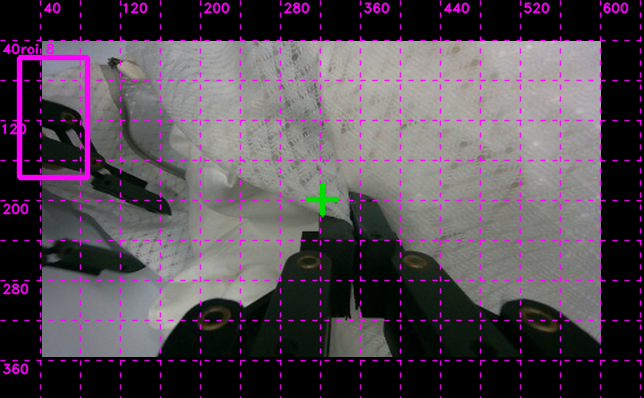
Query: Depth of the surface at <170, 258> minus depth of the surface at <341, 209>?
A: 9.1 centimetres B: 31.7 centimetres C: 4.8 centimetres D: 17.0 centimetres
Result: A
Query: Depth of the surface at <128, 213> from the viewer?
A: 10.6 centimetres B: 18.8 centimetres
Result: B
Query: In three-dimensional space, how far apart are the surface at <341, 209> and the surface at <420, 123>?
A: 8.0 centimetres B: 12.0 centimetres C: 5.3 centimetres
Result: C
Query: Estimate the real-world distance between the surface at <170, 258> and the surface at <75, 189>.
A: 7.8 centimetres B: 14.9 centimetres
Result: A
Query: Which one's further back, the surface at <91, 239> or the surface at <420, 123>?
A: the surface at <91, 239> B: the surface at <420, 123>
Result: A
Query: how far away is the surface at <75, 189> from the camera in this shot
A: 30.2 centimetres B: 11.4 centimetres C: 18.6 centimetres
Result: C
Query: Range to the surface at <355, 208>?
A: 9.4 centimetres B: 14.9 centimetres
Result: A
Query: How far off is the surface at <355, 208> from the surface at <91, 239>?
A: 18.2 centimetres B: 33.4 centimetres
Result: A
